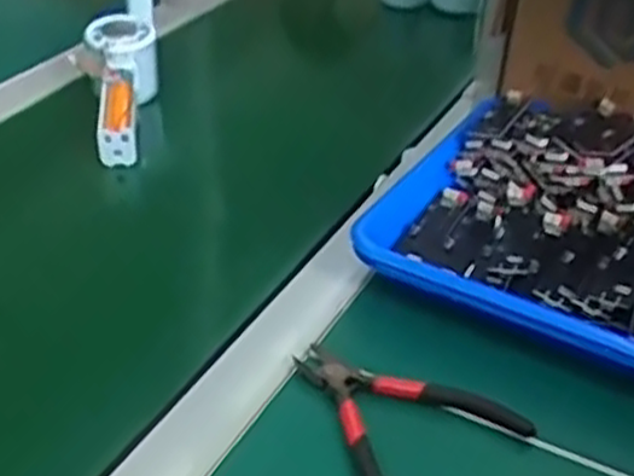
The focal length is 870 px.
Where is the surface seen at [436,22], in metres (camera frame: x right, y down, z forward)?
(0.133, -0.240, 0.964)

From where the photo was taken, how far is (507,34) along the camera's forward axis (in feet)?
2.233

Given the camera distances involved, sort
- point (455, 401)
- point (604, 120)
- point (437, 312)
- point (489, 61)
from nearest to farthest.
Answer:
point (455, 401) → point (437, 312) → point (604, 120) → point (489, 61)

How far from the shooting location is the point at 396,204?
0.565 m

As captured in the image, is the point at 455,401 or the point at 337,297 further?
the point at 337,297

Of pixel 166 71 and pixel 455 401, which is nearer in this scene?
pixel 455 401

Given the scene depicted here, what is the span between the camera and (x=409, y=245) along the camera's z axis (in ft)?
1.793

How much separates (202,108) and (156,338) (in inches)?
10.77

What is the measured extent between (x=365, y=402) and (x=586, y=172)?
0.236 metres

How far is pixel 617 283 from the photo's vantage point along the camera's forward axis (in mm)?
493

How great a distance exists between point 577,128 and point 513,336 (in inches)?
7.63

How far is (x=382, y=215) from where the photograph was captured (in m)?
0.545

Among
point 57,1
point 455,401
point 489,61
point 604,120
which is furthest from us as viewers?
point 57,1

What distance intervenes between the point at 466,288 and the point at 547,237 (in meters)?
0.095

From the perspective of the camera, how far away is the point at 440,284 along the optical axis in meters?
0.494

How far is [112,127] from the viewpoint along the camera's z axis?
652 millimetres

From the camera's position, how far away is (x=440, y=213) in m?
0.584

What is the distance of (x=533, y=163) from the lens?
593 millimetres

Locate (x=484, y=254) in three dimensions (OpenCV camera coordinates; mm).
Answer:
(104, 10, 538)

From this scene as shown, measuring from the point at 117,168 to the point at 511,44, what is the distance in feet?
1.051

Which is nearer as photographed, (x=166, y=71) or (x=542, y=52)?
(x=542, y=52)

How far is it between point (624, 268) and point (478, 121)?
17.5 centimetres

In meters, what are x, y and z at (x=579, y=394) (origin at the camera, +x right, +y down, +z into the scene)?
(0.142, 0.085, 0.471)
